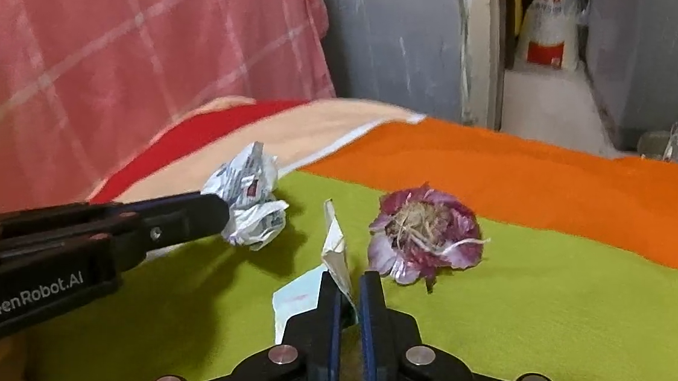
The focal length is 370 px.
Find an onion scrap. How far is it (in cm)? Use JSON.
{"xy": [423, 237], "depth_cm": 14.8}
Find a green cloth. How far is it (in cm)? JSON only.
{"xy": [589, 327], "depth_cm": 11.1}
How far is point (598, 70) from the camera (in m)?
0.962
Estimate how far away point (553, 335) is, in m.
0.114
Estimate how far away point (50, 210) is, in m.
0.134
